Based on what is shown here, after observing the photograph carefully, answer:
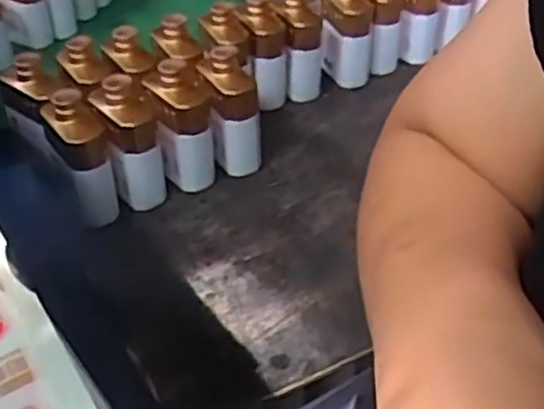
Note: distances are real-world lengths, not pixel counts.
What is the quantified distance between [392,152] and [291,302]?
1.794ft

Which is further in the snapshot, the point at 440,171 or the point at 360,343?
the point at 360,343

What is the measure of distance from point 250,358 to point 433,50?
0.74 m

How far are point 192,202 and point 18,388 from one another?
0.66 m

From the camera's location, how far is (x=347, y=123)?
1169mm

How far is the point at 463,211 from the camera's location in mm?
260

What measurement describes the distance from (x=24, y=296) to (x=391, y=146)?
213mm

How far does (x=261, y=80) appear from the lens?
45.83 inches

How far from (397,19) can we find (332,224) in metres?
0.46

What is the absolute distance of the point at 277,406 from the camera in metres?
0.74

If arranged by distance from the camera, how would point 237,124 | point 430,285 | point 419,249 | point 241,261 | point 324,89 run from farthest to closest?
point 324,89, point 237,124, point 241,261, point 419,249, point 430,285

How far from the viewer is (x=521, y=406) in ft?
0.55

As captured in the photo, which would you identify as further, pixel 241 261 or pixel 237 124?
pixel 237 124

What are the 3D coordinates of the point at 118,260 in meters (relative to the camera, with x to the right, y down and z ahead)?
(-0.189, 0.069, 0.900)

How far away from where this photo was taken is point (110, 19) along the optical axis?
1656mm

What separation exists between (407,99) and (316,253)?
1.953 feet

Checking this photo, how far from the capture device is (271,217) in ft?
3.22

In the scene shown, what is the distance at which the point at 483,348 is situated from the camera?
19.0 centimetres

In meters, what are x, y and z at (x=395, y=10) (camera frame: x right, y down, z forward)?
(0.206, -0.323, 1.236)

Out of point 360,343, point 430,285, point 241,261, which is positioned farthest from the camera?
point 241,261

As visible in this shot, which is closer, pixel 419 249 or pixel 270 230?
pixel 419 249

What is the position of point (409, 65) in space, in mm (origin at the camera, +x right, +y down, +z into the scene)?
(239, -243, 1294)

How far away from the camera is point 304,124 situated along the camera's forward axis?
1.17 metres
